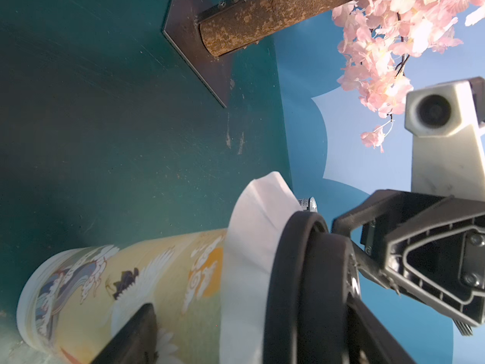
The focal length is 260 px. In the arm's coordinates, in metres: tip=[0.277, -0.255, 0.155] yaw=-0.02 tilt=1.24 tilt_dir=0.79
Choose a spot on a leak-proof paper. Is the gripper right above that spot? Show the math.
Leak-proof paper: pixel (245, 268)
Going straight down, the gripper lands at: (86, 277)
Gap right in the image: about -0.016 m (as if seen from straight overhead; perspective puts the point's pixel right of the landing spot)
Gap up in the image: about 0.011 m
Image right, in the arm's axes = (cos(yaw), sin(yaw)) = (cos(-0.02), sin(-0.02)) = (1.000, -0.020)
Image up, in the arm's axes = (-sin(yaw), cos(yaw)) = (0.020, 1.000)
Move = gap right * image right + gap up * image up = -0.016 * (1.000, -0.020) + 0.011 * (0.020, 1.000) = (-0.016, 0.011) m
Target = tip + move = (0.277, -0.255) + (-0.016, 0.011) = (0.261, -0.244) m
Length of the move = sqrt((-0.016)^2 + 0.011^2) = 0.019 m
Lined up (within 0.02 m)? 0.019 < 0.02, so yes
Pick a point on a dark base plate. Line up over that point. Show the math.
Dark base plate: pixel (193, 41)
Going straight down, the gripper lands at: (86, 277)
Gap right in the image: about 0.124 m
Gap up in the image: about 0.241 m
Image right, in the arm's axes = (cos(yaw), sin(yaw)) = (cos(-0.02), sin(-0.02)) = (1.000, -0.020)
Image up, in the arm's axes = (-sin(yaw), cos(yaw)) = (0.020, 1.000)
Move = gap right * image right + gap up * image up = 0.124 * (1.000, -0.020) + 0.241 * (0.020, 1.000) = (0.129, 0.239) m
Target = tip + move = (0.277, -0.255) + (0.129, 0.239) = (0.406, -0.016) m
Length of the move = sqrt(0.129^2 + 0.239^2) = 0.272 m
Lined up before the move (within 0.02 m)? 0.272 >= 0.02, so no
